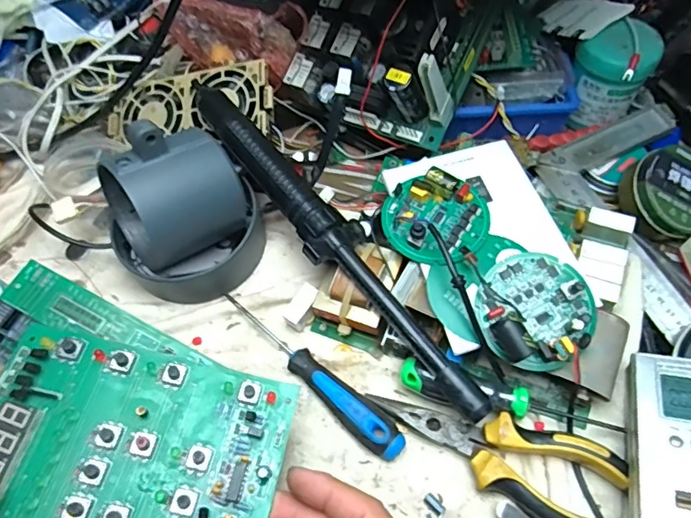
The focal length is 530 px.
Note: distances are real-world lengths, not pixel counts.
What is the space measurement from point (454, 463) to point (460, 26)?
0.319 metres

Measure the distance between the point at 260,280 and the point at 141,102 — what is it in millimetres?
185

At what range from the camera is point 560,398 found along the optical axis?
0.338 meters

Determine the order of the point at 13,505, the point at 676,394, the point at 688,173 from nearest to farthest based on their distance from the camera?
the point at 13,505, the point at 676,394, the point at 688,173

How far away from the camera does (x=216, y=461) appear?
0.281 m

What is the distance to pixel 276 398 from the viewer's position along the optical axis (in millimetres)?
302

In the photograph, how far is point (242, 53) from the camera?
44.3 cm

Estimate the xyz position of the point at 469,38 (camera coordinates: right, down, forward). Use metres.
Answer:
(0.094, -0.166, 0.397)

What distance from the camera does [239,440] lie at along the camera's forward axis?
28.8cm

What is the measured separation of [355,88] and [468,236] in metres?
0.149

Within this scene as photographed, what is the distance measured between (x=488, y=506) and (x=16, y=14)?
53.7 centimetres

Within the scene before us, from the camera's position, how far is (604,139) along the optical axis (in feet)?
1.388

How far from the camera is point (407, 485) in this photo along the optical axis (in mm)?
320

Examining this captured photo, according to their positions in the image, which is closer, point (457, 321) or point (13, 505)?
point (13, 505)

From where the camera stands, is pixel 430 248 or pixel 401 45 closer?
pixel 430 248

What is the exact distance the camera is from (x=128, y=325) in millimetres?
362

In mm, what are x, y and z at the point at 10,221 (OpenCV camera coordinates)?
(-277, -31, 436)

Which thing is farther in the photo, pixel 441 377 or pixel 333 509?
pixel 441 377

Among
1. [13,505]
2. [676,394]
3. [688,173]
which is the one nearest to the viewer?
[13,505]

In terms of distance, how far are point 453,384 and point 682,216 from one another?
0.218 metres

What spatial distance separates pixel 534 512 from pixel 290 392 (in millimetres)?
153

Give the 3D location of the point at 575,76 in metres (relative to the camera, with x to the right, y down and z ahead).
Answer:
(0.190, -0.151, 0.437)

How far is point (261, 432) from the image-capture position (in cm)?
29.1
